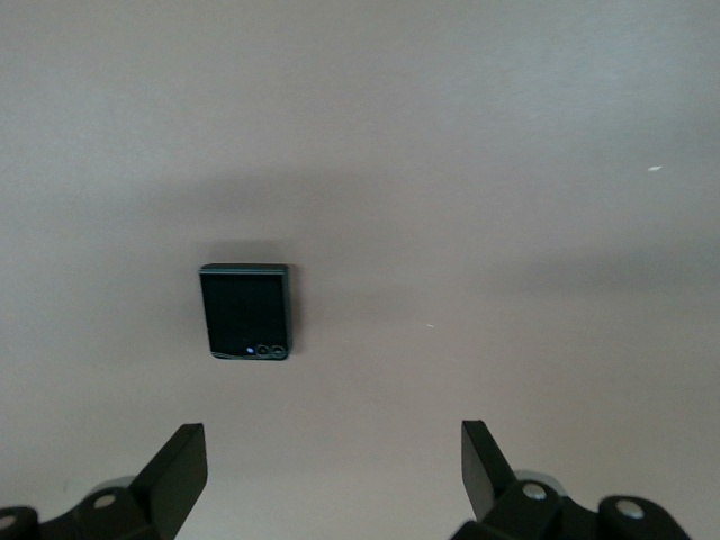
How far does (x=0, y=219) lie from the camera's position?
1.211 feet

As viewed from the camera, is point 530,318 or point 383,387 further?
point 383,387

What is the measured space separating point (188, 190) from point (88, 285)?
0.132 metres

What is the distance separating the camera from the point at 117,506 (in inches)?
4.03

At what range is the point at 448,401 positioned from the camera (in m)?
0.396

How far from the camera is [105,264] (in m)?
0.375

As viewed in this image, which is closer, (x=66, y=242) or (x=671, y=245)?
(x=671, y=245)

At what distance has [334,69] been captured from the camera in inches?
12.48

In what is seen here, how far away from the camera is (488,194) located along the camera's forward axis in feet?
1.103

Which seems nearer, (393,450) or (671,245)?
(671,245)

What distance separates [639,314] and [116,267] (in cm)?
44.5

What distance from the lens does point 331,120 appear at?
32.8 cm

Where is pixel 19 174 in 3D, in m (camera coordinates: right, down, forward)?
(-0.283, -0.080, 0.356)

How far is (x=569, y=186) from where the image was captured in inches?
13.01

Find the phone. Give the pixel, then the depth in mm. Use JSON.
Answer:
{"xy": [246, 311], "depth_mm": 363}

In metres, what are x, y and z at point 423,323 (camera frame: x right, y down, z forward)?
(0.052, 0.044, 0.373)

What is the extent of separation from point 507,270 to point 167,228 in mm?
284

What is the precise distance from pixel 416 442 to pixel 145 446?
0.272 m
